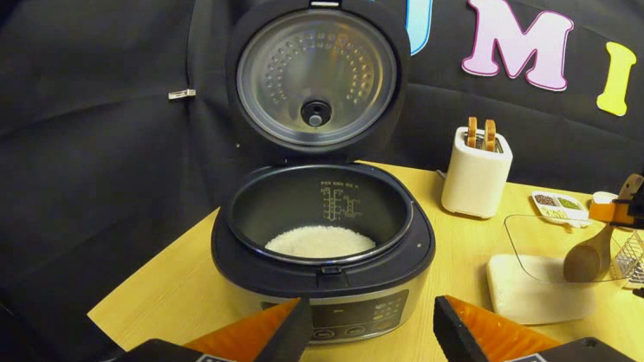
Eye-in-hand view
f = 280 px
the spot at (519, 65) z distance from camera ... 0.564 m
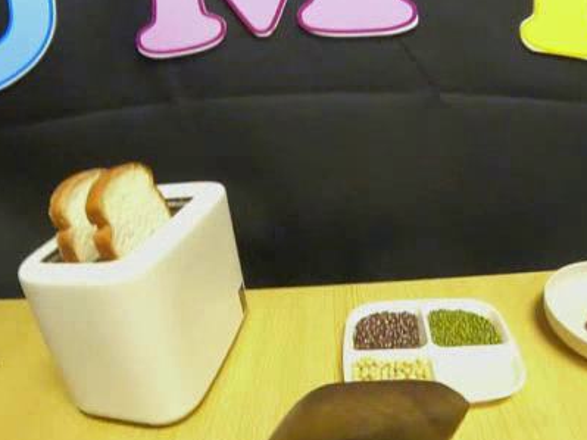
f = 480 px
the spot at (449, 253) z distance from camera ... 0.658 m
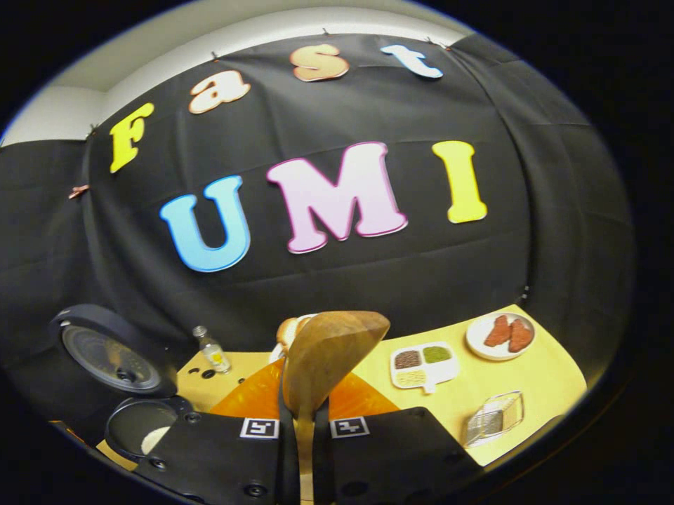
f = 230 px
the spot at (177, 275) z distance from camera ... 0.638 m
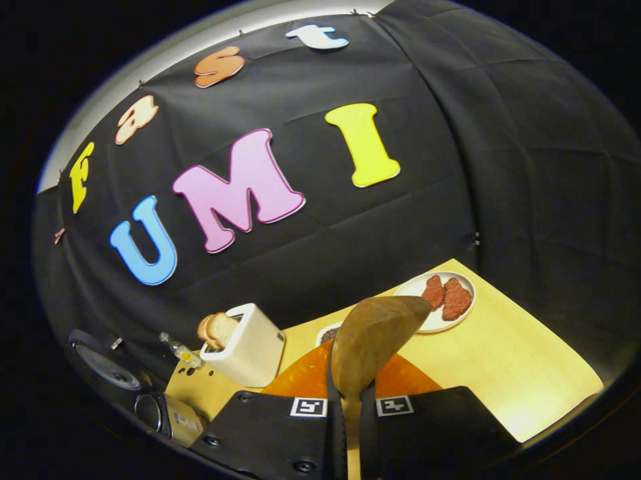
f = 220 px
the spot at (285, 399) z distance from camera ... 0.063 m
